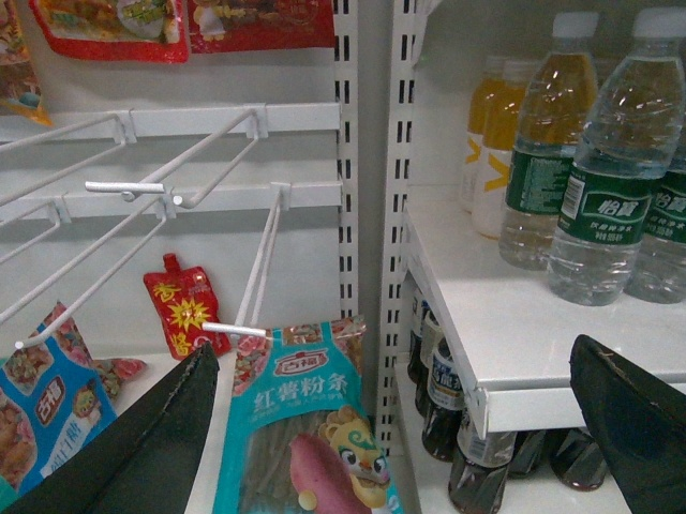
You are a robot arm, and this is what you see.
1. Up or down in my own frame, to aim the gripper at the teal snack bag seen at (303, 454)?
down
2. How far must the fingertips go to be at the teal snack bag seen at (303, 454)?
413 mm
